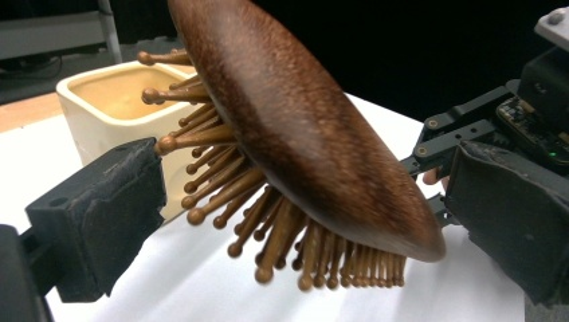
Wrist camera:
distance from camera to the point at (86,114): 0.18 meters
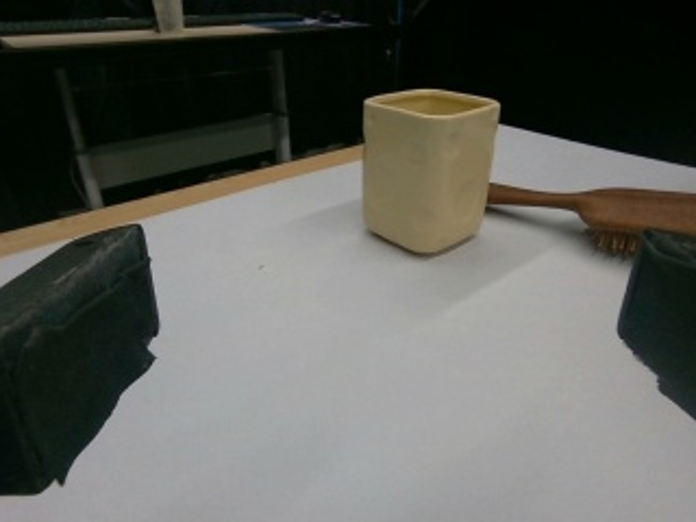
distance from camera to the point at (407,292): 0.33 meters
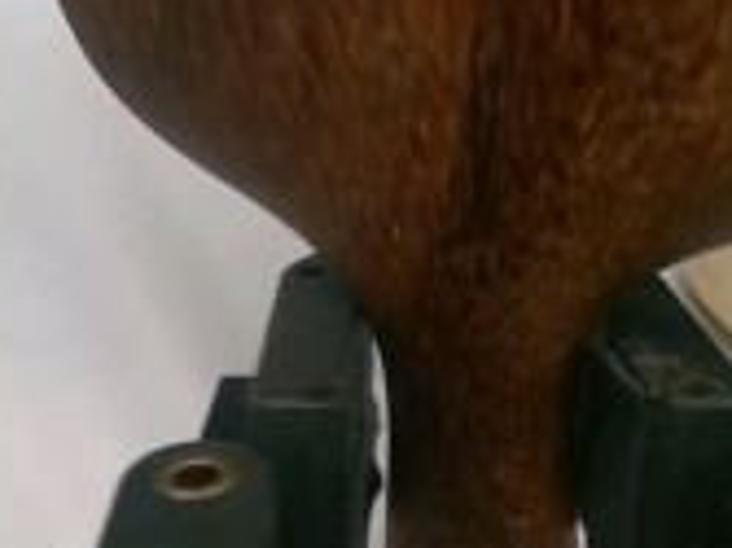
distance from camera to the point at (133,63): 0.08 meters
